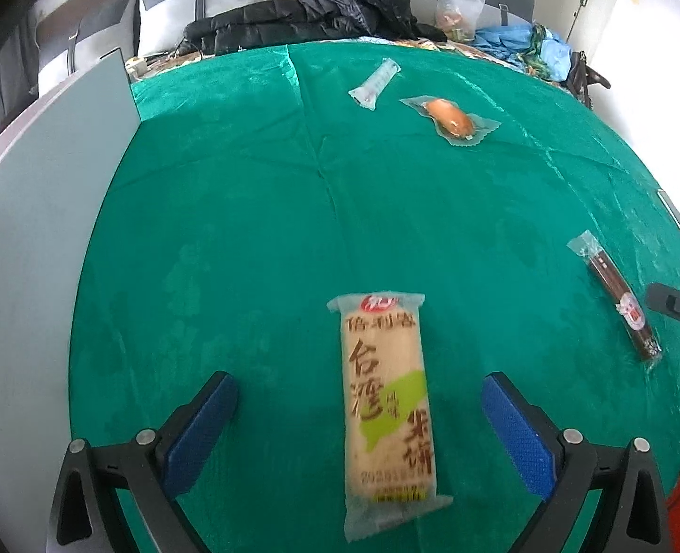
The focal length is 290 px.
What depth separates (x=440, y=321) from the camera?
128 mm

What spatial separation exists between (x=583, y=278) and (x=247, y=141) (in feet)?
0.870

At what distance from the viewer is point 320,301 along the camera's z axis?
0.131 m

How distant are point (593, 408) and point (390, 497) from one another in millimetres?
128

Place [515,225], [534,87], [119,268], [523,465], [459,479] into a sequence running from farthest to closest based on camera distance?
[534,87]
[515,225]
[119,268]
[459,479]
[523,465]

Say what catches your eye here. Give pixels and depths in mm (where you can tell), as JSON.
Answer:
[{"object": "clear tube pack", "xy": [375, 83]}, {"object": "grey board", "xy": [39, 231]}, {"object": "beige rice-cracker pack", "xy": [387, 405], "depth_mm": 92}, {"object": "small orange sausage pack", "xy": [450, 118], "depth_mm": 213}]

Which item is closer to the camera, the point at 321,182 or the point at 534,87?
the point at 321,182

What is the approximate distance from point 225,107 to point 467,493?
0.337 meters

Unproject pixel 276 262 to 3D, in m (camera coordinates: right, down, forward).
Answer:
(-0.032, -0.007, 0.141)

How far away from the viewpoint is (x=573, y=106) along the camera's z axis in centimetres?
39.0

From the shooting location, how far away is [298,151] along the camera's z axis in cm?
19.0

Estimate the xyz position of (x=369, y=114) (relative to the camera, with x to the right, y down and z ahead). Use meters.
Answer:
(0.024, -0.142, 0.224)

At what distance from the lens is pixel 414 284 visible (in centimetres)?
13.8

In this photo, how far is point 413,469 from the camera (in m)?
0.081

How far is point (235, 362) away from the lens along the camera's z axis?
0.377 ft

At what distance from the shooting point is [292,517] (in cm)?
8.2

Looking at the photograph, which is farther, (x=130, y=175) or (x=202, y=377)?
(x=130, y=175)

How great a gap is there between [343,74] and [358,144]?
6.30 inches
